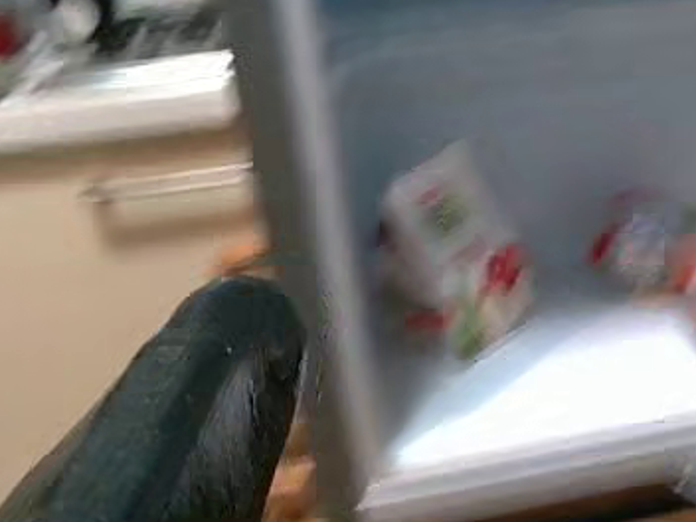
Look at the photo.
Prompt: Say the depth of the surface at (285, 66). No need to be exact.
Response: Somewhere near 12 in.

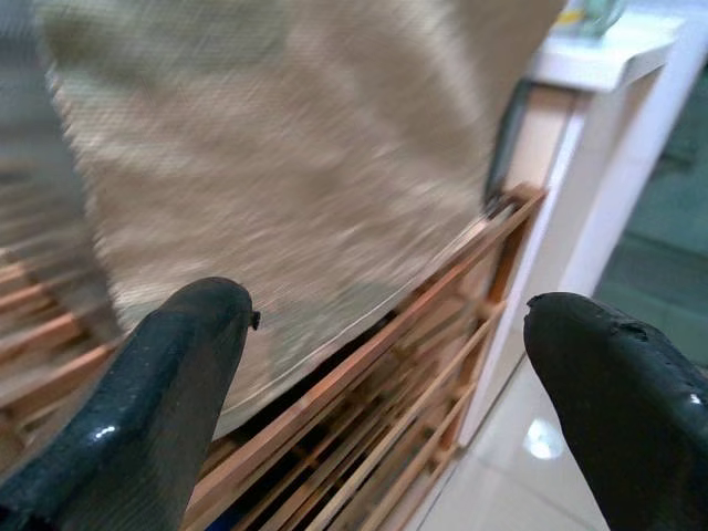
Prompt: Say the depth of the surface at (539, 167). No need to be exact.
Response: Somewhere near 22 in.

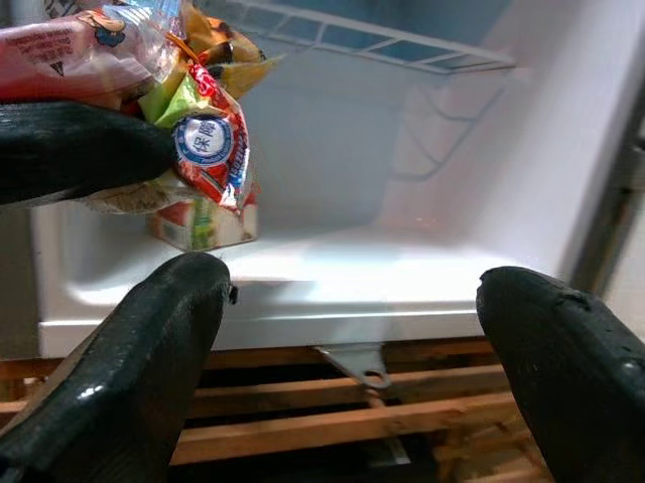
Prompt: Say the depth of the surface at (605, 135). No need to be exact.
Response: Somewhere near 12 in.

